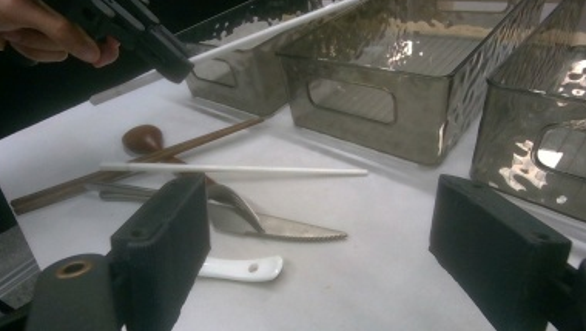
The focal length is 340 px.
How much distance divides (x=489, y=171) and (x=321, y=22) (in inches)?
9.66

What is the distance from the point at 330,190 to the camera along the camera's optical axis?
26.2 centimetres

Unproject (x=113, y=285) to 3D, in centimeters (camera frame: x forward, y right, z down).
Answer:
(6.2, -3.4, 2.3)

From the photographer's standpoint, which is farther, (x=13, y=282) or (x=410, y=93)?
(x=13, y=282)

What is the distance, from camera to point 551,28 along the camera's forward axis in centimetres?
25.9

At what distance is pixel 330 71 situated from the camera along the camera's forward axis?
0.265m

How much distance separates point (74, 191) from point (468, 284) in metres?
0.350

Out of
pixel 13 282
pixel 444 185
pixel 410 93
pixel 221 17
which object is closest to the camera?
pixel 444 185

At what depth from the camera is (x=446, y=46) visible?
41.8 centimetres

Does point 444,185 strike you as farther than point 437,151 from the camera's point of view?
No

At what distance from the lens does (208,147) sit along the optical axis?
1.128ft

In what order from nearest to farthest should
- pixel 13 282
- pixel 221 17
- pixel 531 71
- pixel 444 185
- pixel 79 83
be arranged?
1. pixel 444 185
2. pixel 531 71
3. pixel 221 17
4. pixel 79 83
5. pixel 13 282

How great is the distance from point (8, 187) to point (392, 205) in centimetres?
39.5

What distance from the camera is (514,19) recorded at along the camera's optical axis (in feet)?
0.928

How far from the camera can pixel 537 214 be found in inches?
8.26

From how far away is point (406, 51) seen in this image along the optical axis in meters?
0.431

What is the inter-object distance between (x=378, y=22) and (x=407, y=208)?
0.942ft

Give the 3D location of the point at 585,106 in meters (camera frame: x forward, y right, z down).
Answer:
(0.164, 0.142, -0.028)

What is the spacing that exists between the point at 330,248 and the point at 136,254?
0.557 ft

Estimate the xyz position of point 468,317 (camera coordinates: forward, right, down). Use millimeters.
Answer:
(171, 90, 79)

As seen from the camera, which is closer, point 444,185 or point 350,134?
point 444,185

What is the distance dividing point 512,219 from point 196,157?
29.7cm

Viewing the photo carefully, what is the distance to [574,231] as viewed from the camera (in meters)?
0.197
